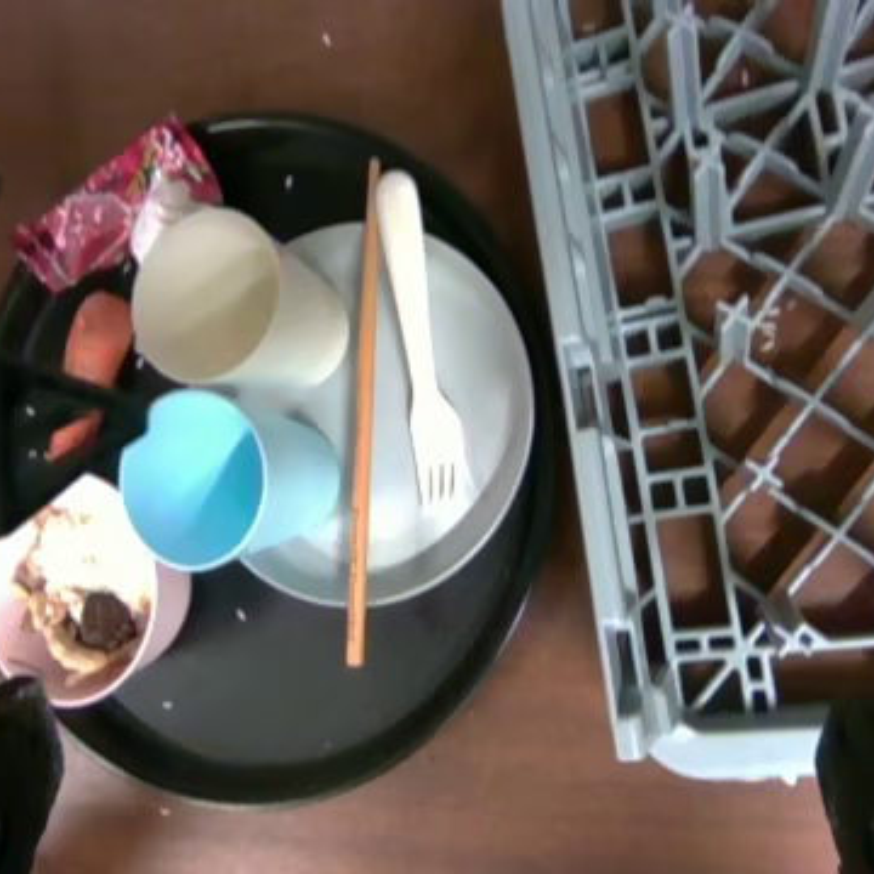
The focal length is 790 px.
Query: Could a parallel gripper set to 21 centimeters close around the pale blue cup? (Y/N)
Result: Y.
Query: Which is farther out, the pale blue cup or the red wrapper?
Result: The red wrapper.
